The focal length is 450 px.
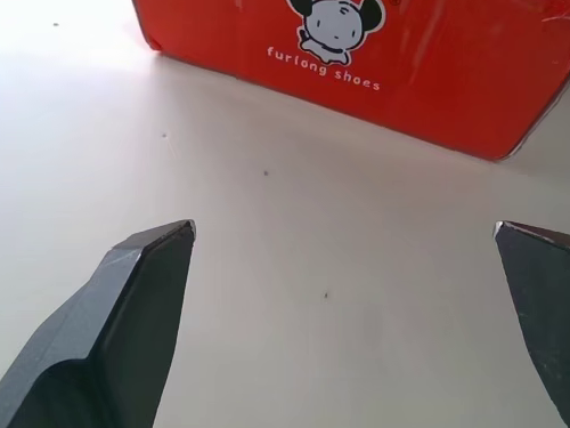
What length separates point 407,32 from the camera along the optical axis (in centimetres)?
17.8

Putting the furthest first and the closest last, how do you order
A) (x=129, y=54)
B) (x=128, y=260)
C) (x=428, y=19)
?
(x=129, y=54)
(x=428, y=19)
(x=128, y=260)

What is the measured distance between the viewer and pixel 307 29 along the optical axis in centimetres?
19.5

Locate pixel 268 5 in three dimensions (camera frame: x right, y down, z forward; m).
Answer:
(-0.007, -0.089, 0.192)

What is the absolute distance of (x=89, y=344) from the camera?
0.06m

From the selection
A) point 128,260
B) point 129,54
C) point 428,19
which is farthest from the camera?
point 129,54

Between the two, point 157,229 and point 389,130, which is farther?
point 389,130

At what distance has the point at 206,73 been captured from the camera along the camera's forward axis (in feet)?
0.80

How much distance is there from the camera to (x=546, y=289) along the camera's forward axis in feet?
0.27

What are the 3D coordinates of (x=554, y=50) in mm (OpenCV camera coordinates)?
(100, -60, 160)

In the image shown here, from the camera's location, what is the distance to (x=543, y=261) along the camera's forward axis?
8.3 centimetres

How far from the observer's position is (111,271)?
7.3 centimetres

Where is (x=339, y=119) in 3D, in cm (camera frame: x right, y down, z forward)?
(2.8, -4.8, 22.9)

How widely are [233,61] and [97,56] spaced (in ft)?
0.26

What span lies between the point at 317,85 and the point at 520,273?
0.15m

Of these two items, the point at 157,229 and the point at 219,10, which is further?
the point at 219,10

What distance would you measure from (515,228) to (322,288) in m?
0.09

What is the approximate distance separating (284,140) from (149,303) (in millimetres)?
154

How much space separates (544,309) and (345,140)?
0.15 m

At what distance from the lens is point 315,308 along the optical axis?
0.17 m

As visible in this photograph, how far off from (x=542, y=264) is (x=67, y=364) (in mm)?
82

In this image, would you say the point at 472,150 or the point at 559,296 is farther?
the point at 472,150

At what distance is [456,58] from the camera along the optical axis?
0.586 ft
